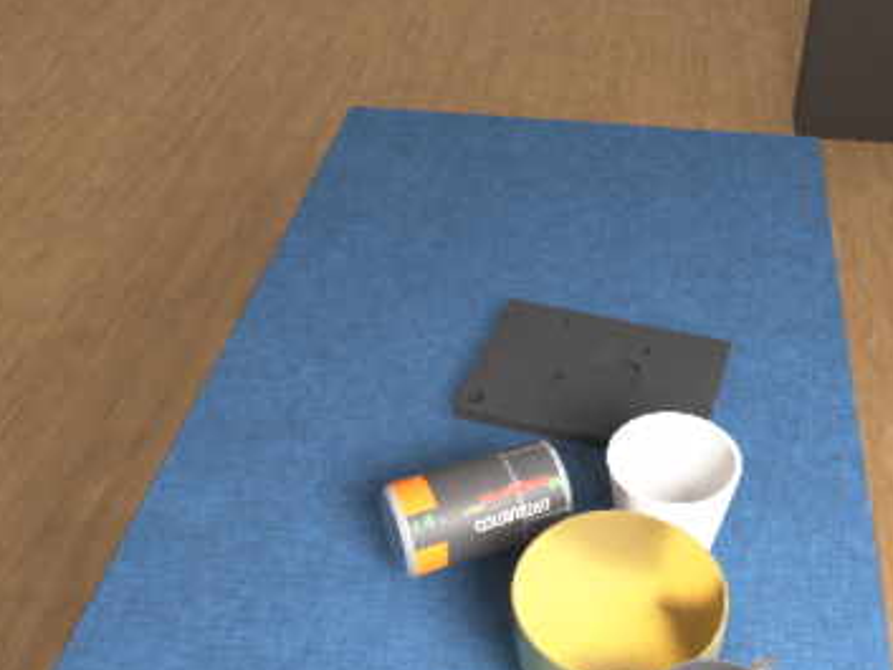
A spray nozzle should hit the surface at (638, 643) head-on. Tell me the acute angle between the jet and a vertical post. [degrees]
0 degrees
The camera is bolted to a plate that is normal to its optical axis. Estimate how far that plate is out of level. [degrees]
51 degrees
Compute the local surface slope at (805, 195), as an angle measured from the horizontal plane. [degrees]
0 degrees
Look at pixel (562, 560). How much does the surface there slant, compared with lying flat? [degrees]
85 degrees
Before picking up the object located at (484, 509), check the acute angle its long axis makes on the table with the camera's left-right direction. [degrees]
20 degrees
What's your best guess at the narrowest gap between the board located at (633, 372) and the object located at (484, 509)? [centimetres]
5 cm
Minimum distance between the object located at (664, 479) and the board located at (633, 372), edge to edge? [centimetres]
4 cm
